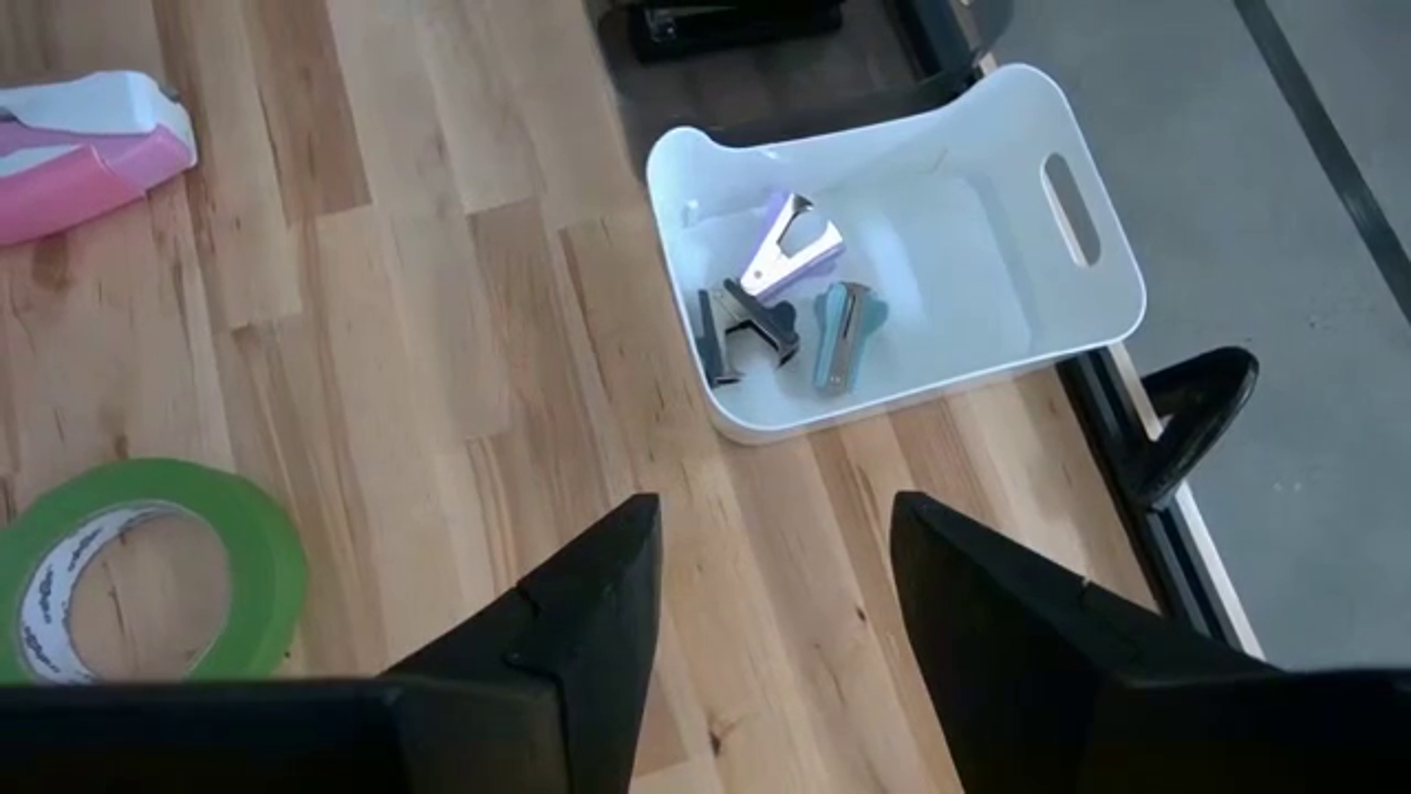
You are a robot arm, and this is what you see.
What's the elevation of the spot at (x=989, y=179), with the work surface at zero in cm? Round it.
About 2 cm

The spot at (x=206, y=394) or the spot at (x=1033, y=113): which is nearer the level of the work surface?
The spot at (x=206, y=394)

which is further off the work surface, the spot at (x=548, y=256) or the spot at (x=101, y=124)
The spot at (x=101, y=124)

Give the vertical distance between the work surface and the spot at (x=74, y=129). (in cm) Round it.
About 3 cm

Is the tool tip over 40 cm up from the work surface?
No

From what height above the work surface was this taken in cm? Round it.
About 35 cm

